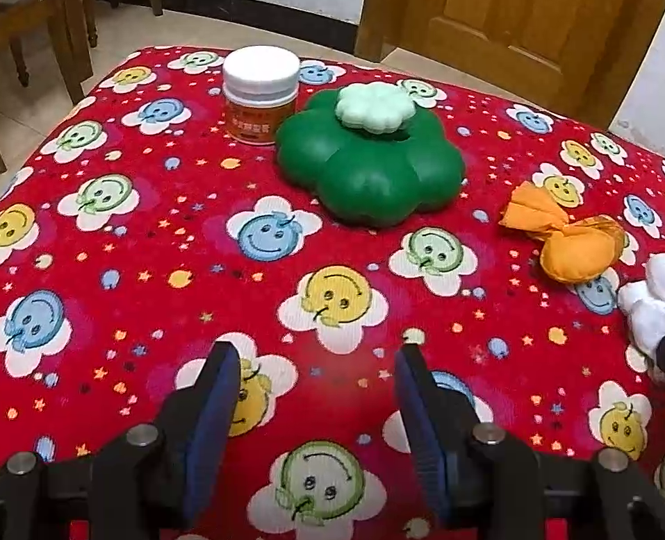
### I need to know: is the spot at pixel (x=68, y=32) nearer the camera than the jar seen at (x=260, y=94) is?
no

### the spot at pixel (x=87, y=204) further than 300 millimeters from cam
no

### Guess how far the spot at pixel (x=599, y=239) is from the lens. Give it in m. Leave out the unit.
0.171

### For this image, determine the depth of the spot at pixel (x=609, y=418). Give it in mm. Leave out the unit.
145

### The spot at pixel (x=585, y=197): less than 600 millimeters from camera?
yes

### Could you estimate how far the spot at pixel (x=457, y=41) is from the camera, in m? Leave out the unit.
1.459

